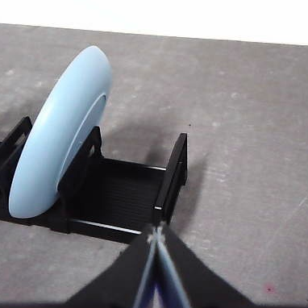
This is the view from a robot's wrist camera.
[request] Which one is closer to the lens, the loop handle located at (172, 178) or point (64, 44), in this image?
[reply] The loop handle located at (172, 178)
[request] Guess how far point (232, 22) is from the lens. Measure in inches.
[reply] Around 28.9 in
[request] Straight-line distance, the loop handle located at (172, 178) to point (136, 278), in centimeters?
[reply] Around 28.5 cm
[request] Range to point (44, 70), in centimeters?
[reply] Around 70.1 cm
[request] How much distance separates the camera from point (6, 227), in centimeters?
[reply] Around 43.7 cm
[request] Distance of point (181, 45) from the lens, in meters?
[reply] Around 0.746 m
